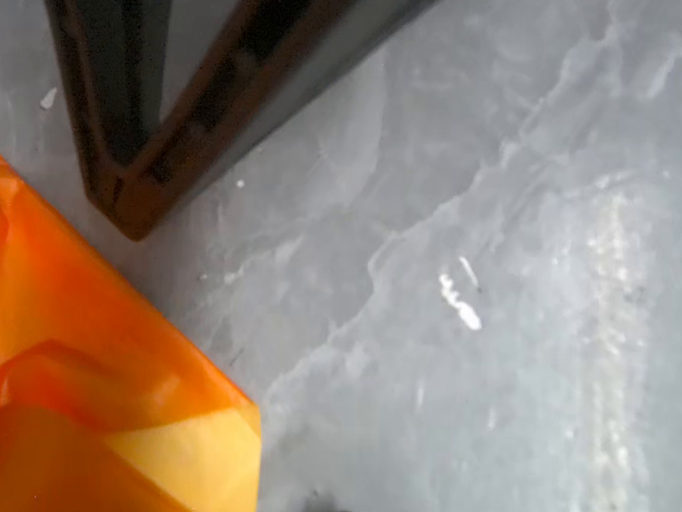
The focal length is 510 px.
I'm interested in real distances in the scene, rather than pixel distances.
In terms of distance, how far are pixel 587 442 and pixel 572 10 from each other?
85mm

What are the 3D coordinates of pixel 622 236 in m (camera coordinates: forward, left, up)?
(0.117, -0.052, 0.003)

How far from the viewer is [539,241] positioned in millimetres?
116

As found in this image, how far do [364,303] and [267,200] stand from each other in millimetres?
31

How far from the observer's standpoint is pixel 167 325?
0.355 feet

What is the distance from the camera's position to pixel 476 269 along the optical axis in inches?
4.52

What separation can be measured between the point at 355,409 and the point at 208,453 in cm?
3.2

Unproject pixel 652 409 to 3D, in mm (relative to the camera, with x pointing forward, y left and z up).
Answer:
(109, -53, -26)

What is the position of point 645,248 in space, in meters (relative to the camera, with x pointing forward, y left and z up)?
(0.116, -0.055, 0.001)

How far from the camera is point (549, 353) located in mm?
111

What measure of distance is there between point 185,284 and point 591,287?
0.083 metres

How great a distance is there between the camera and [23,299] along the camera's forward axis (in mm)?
105

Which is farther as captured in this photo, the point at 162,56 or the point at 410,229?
the point at 410,229

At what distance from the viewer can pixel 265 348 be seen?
0.362 feet

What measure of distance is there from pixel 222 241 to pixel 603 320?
0.077m

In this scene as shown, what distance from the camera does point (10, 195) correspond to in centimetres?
10.9

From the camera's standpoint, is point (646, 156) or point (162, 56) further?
point (646, 156)

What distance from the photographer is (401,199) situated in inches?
4.66

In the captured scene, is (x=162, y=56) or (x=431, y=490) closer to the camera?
(x=162, y=56)

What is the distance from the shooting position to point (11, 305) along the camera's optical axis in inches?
4.07
